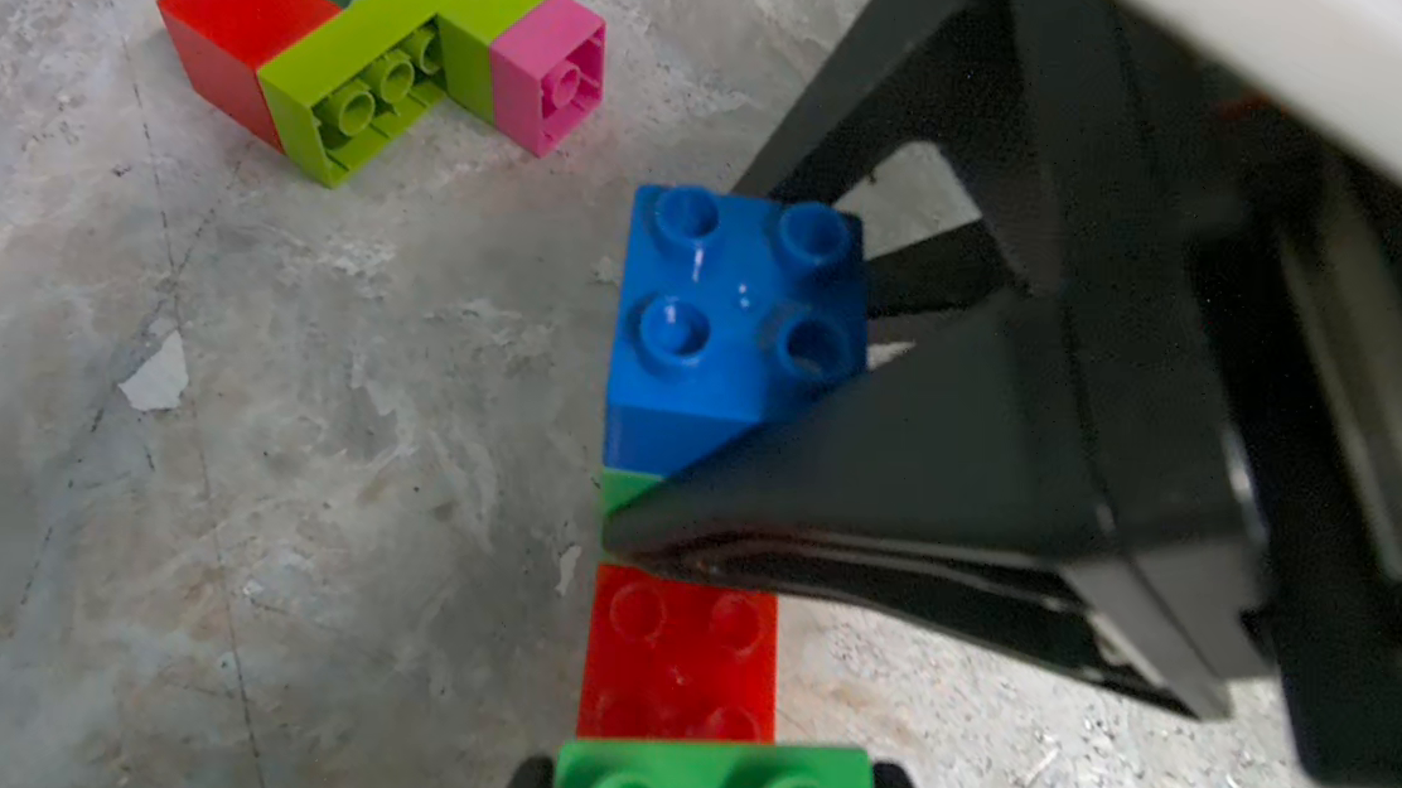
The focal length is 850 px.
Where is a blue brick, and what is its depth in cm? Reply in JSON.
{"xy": [745, 278], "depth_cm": 10.8}
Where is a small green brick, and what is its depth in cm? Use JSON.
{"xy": [493, 4], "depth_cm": 25.7}
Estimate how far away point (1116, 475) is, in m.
0.07
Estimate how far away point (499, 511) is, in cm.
20.8
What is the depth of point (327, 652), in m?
0.19
